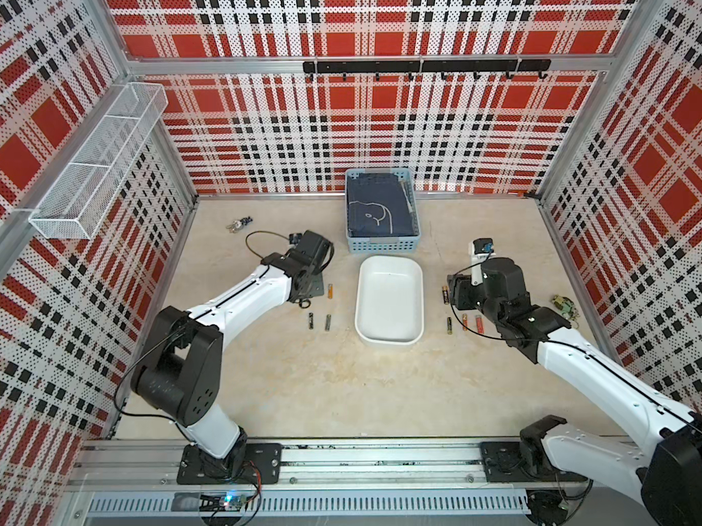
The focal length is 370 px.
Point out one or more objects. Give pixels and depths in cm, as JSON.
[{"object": "aluminium base rail", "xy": [320, 484], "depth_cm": 73.3}, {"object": "black hook rail", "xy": [511, 64], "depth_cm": 90.1}, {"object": "folded dark blue garment", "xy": [379, 204], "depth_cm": 109.7}, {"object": "green circuit board", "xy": [228, 502], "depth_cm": 70.3}, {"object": "small toy figure keychain", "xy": [233, 227], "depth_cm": 113.0}, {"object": "white wire mesh shelf", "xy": [79, 200], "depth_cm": 70.7}]
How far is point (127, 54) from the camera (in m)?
0.888
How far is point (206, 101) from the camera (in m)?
1.013
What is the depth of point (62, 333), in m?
0.725
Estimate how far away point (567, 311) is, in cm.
95.9
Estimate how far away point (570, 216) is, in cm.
114.7
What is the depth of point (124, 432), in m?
0.798
